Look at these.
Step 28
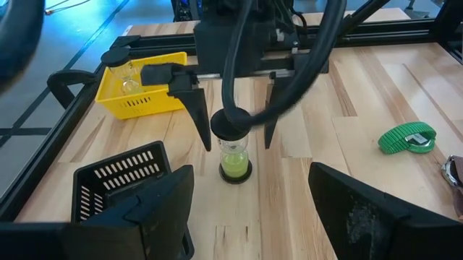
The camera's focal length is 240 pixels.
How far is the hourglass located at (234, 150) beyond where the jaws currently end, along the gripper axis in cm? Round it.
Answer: Close to 15 cm.
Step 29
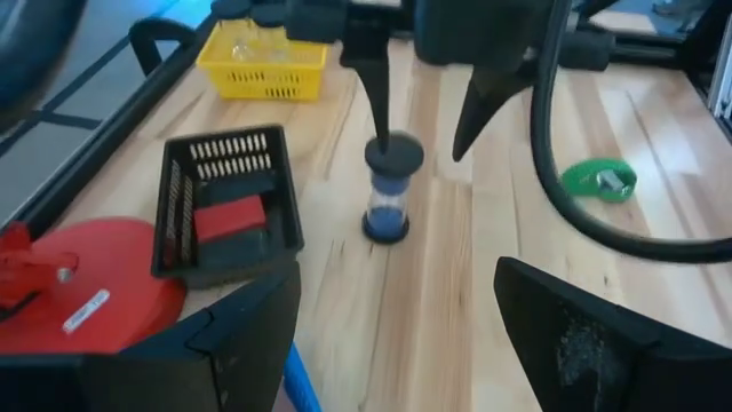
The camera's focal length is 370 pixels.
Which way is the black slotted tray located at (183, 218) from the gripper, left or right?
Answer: From what I can see, left.
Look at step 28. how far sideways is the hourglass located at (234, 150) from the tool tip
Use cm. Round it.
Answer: 1 cm left or so.
